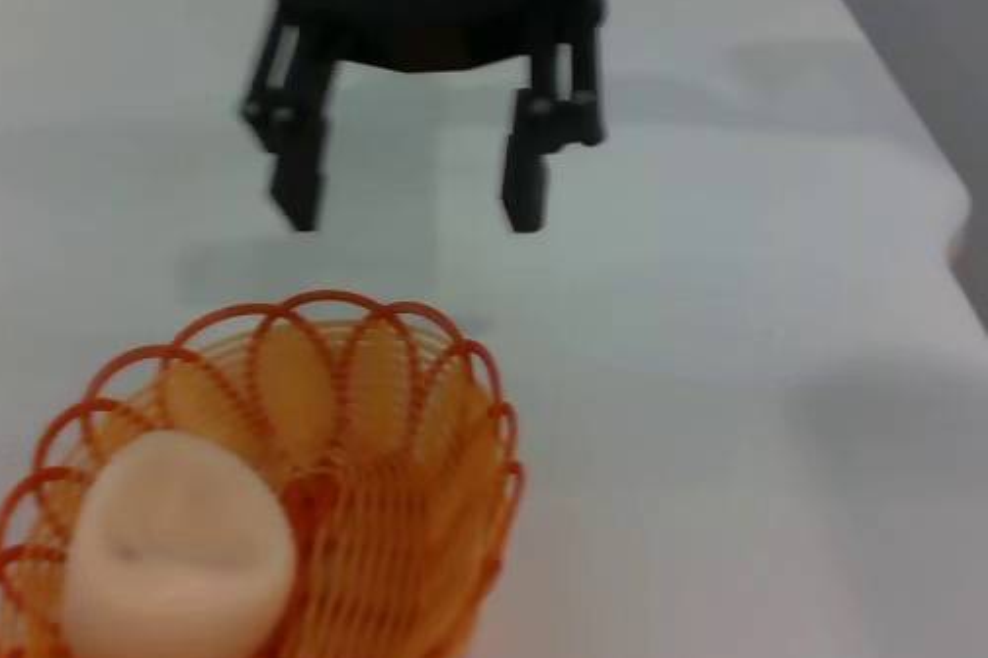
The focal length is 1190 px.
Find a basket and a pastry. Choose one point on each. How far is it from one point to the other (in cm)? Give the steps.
Basket: pixel (362, 425), depth ≈ 37.7 cm
Pastry: pixel (177, 563), depth ≈ 28.6 cm
Gap across the image ≈ 4.9 cm
Depth gap = 37.7 − 28.6 = 9.1 cm
Straight-line distance = √(gap across the image² + depth gap²) = √(4.9² + 9.1²) = 10.3 cm
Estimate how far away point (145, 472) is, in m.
0.303
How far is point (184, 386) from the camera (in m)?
0.372
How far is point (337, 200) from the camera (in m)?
0.550
